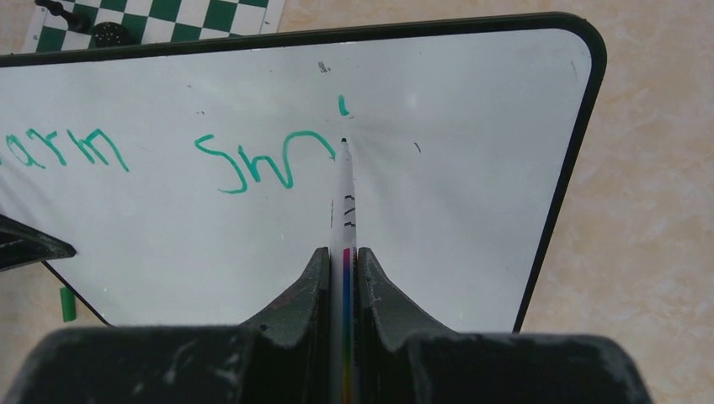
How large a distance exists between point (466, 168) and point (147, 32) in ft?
1.472

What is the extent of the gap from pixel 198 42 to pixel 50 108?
11.3 centimetres

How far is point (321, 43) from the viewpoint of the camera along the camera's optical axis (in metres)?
0.164

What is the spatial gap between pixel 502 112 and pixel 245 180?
0.151 metres

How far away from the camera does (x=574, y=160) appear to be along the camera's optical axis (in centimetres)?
18.2

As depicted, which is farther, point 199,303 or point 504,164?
point 199,303

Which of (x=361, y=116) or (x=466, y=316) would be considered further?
(x=466, y=316)

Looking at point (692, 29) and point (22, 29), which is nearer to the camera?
point (692, 29)

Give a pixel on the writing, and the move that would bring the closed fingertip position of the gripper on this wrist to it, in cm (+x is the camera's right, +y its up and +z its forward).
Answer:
(253,164), offset (-5.8, 4.4, 6.7)

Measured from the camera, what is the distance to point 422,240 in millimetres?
234

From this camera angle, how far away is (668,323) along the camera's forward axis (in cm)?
34.2

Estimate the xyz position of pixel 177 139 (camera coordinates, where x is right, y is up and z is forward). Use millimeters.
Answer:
(-106, 38, 212)

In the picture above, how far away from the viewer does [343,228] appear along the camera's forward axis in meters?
0.141

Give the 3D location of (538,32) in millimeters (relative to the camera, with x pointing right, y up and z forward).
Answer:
(74, 70, 147)

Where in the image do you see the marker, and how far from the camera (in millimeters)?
(345, 210), 149 millimeters

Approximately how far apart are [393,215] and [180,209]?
0.148 m

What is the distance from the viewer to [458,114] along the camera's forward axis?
17.5 cm

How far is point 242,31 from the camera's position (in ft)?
1.403

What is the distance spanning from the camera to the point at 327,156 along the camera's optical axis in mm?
204
